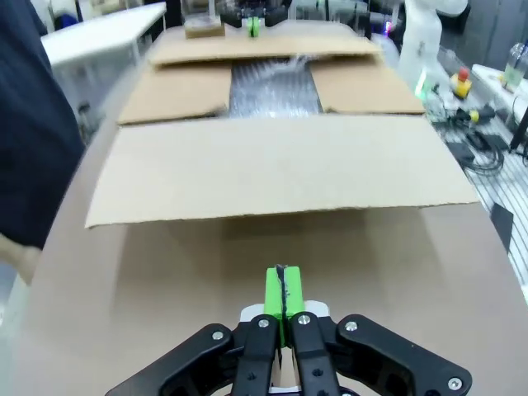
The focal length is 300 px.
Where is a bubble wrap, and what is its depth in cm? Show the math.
Location: (270, 87)
Edges: (231, 88), (315, 86)
Size in pixels = √((315 − 231)² + (88 − 86)²) = 84 px
Actual size ≈ 10.3 cm
Distance from the camera = focal length × actual size ÷ size in pixels = 300 × 10.3 ÷ 84 = 36.8 cm
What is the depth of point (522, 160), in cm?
62.6
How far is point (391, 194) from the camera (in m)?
0.226
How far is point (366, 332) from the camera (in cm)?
10.0
